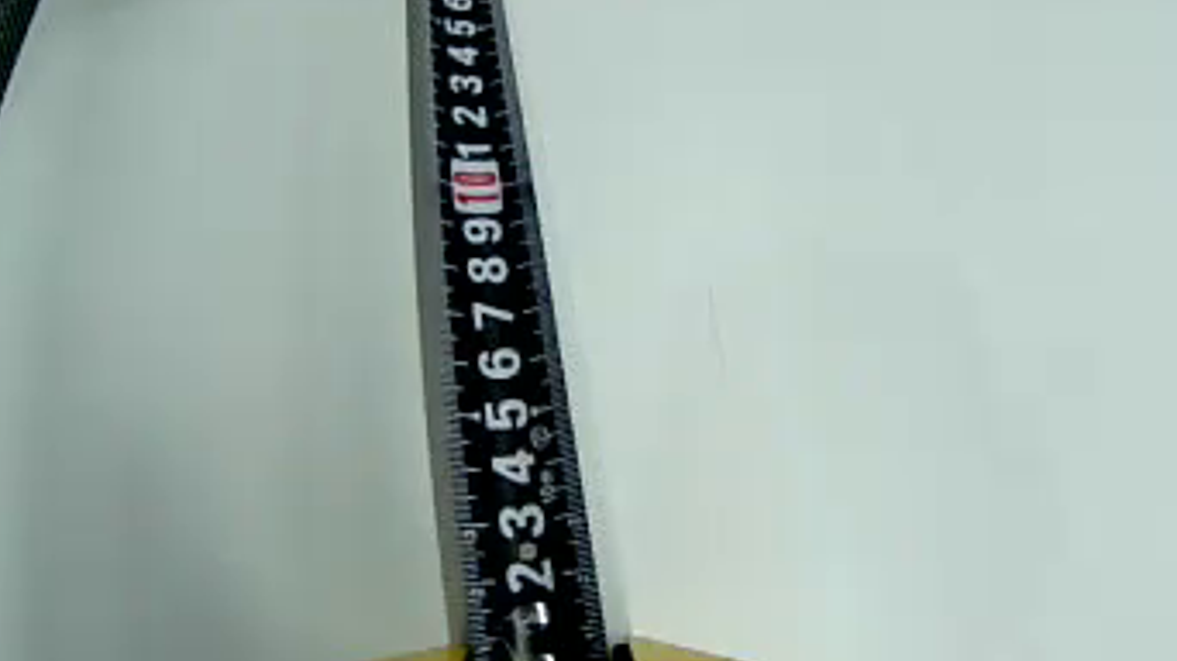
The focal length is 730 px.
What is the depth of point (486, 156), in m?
0.158
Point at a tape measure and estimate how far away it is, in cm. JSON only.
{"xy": [500, 421], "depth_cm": 13.2}
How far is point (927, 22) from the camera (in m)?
0.185
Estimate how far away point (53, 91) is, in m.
0.183
